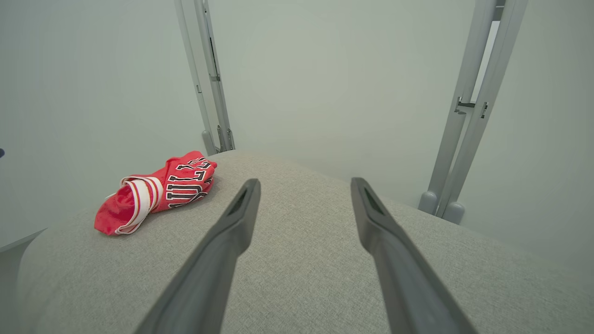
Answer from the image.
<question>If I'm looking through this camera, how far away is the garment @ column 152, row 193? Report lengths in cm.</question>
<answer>Maybe 38.7 cm.</answer>
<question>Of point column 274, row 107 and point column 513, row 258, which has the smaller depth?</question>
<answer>The closer one is point column 513, row 258.</answer>
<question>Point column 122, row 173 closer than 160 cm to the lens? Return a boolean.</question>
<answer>true</answer>
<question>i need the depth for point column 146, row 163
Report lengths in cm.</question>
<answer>The depth is 98.8 cm.</answer>
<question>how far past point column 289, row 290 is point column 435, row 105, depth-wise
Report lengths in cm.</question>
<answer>29.2 cm, approximately.</answer>
